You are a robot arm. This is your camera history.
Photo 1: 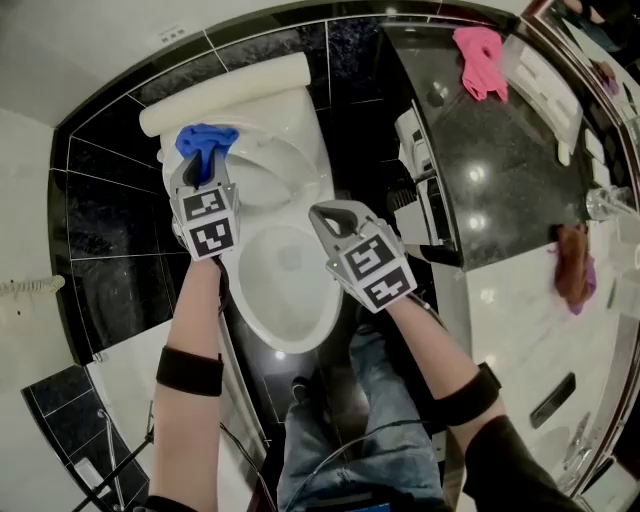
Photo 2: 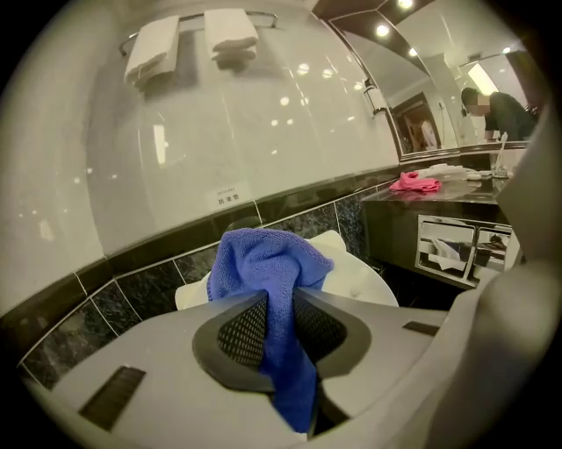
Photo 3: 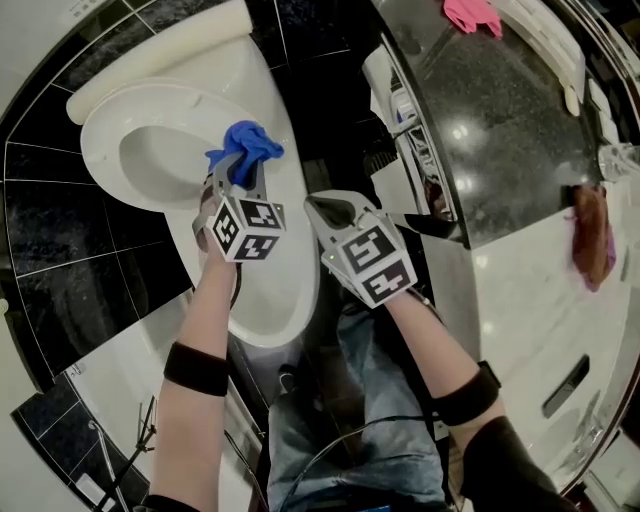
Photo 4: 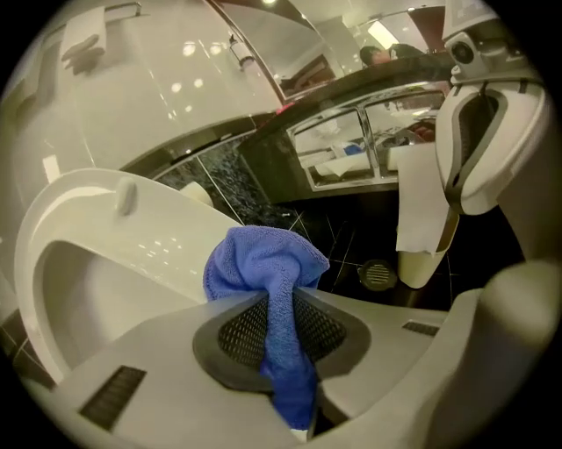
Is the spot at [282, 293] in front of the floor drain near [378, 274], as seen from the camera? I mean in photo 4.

Yes.

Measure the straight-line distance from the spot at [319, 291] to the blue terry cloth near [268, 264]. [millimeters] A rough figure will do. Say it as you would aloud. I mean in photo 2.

Forty-five millimetres.

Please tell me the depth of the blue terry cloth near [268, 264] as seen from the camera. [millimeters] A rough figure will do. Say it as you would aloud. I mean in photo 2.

One hundred one millimetres.

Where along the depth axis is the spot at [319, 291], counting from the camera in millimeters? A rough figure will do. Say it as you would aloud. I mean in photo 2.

Ninety-two millimetres.

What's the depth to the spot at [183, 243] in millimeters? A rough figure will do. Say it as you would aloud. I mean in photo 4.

One hundred eleven millimetres.

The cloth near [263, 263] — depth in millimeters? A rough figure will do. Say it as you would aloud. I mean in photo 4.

One hundred two millimetres.

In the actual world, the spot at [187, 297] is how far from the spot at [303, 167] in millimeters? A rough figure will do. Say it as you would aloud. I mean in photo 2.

Four hundred nineteen millimetres.

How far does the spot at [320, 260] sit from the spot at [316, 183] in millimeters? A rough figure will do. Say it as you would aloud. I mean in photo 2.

Two hundred ninety millimetres.

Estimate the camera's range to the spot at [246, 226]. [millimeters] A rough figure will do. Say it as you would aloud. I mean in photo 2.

Three hundred nine millimetres.

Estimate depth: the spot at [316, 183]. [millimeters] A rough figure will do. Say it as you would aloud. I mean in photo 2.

Three hundred fifty-three millimetres.

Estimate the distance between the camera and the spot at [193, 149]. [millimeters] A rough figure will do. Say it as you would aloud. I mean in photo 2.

Two hundred fifty millimetres.

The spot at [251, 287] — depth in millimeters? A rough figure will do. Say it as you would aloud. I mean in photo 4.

One hundred three millimetres.

